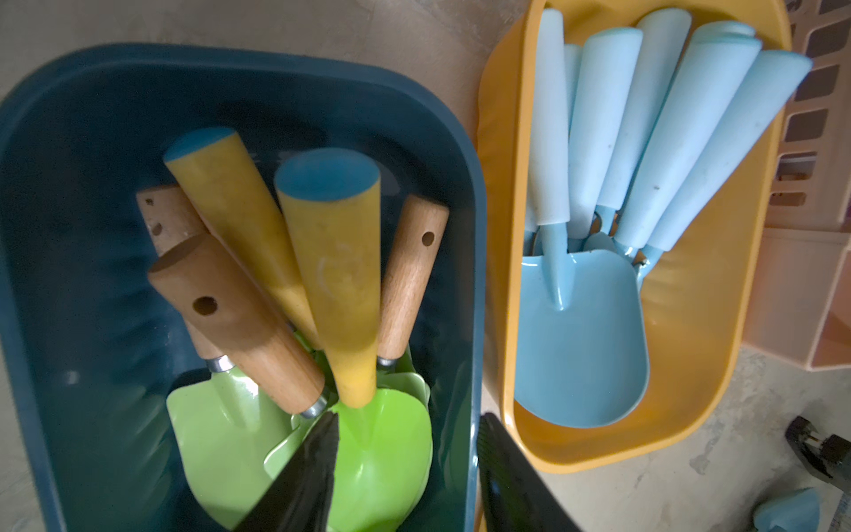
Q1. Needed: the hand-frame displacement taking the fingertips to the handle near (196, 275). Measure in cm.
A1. Left: 6.8 centimetres, up: 4.1 centimetres and forward: 1.9 centimetres.

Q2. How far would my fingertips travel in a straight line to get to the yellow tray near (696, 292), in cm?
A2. ~21.5 centimetres.

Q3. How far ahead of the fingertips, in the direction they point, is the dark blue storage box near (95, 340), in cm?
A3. ~2.9 centimetres.

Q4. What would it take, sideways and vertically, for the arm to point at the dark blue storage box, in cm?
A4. Left: 12.5 centimetres and up: 0.8 centimetres.

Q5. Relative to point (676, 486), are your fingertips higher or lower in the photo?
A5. Higher.

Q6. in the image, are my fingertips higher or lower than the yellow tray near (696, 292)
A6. Lower.

